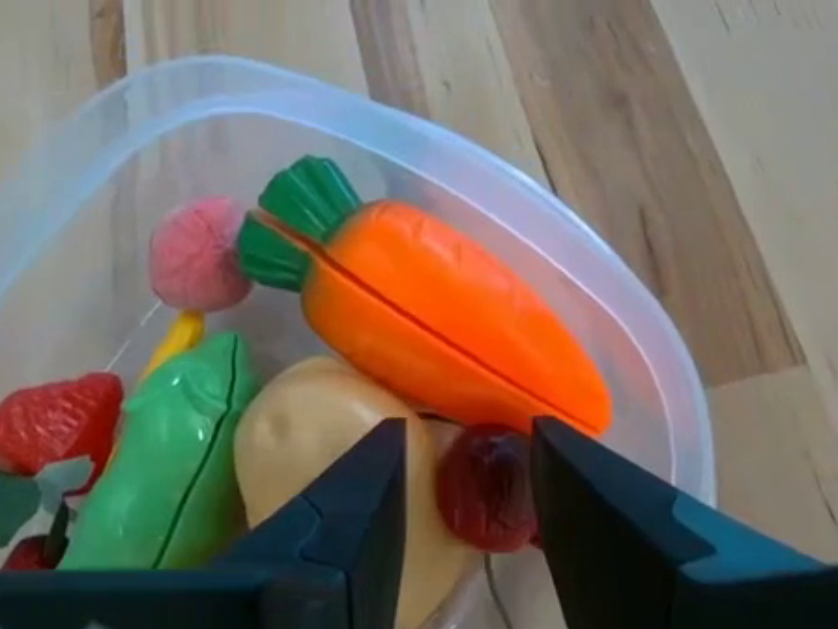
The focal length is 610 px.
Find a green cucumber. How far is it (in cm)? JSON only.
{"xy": [167, 474], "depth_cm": 11.8}
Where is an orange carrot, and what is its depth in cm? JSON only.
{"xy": [446, 317], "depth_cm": 11.2}
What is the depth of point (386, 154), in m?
0.180
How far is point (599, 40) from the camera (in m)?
0.176
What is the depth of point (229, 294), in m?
0.130
